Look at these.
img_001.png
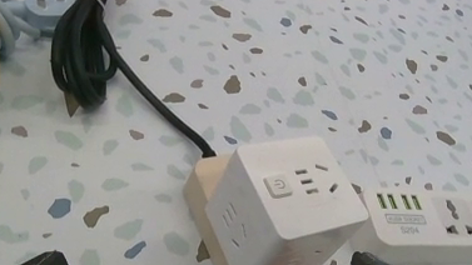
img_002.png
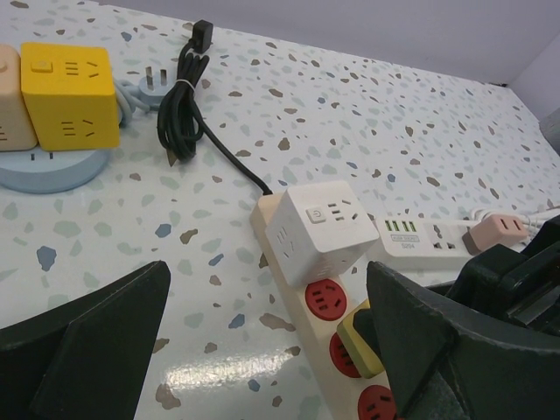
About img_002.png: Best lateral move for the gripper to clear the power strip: left.
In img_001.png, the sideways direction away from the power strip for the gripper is left.
